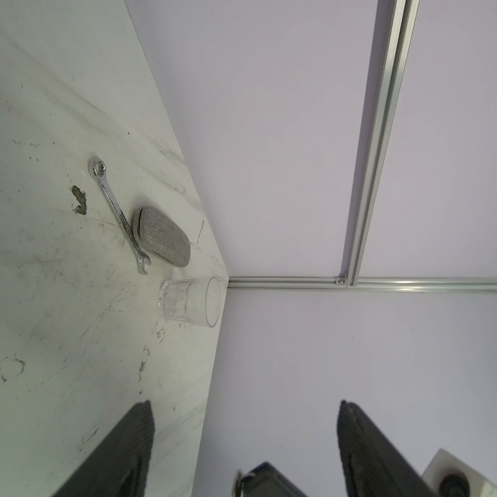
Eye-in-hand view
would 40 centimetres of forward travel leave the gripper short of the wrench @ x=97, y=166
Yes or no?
no

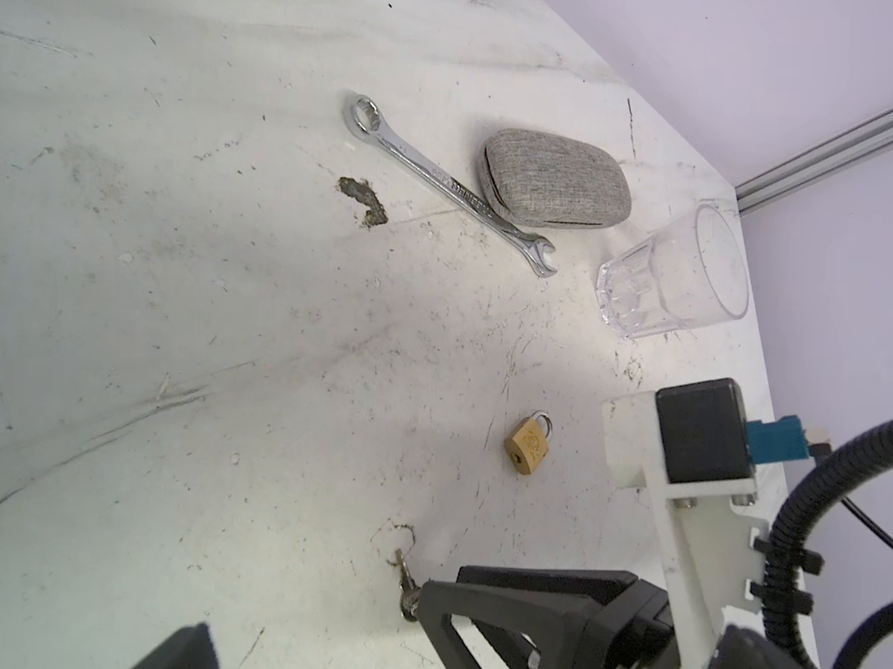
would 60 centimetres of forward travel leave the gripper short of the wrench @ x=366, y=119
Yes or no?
no

